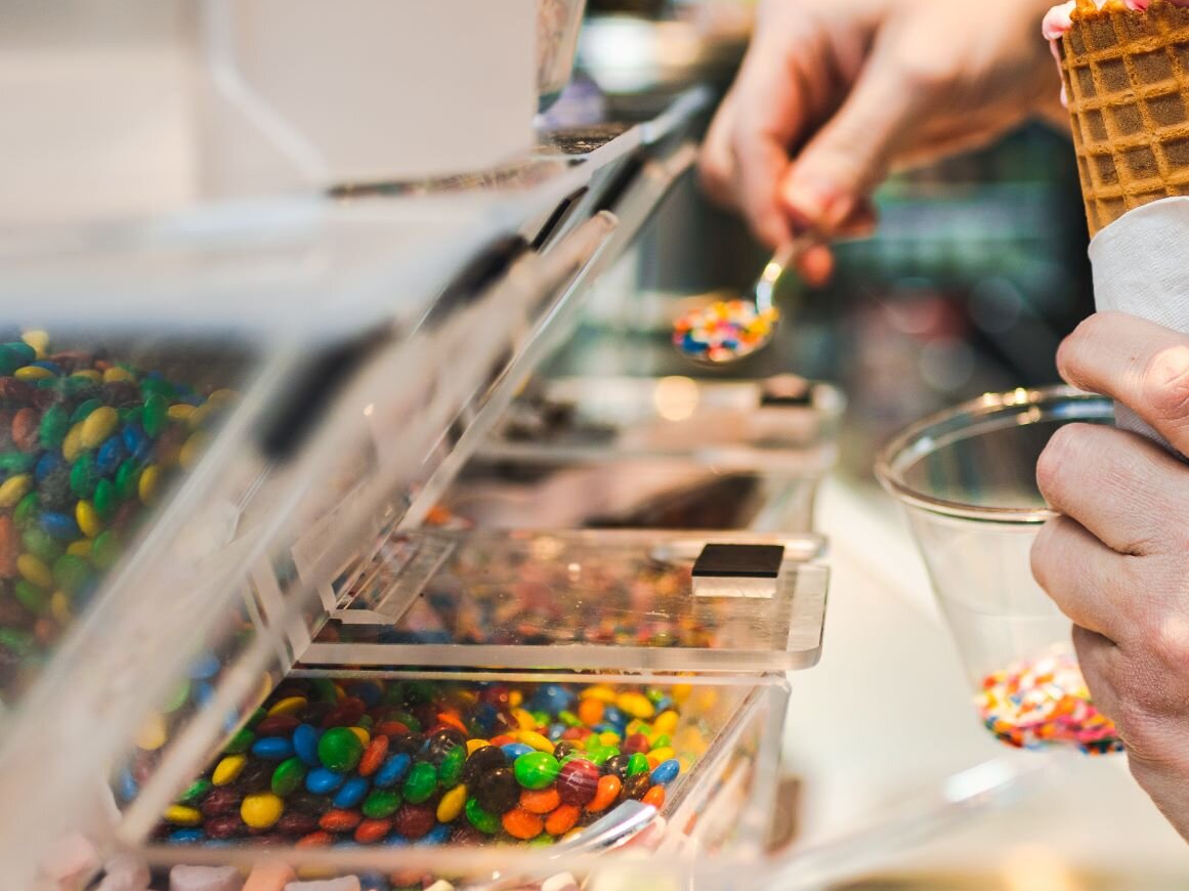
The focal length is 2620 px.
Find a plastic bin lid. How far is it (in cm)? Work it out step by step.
Position in the image: (580, 602)
Opposite edges: (319, 632), (821, 602)
Apparent size = √((821 - 319)² + (632 - 602)²) = 503 px
Physical size ≈ 12.9 cm
Depth = focal length · physical size / apparent size = 2620 · 12.9 / 503 = 67.2 cm
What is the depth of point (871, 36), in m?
0.899
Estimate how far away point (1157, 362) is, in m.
0.591
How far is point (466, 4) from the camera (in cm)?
60.2
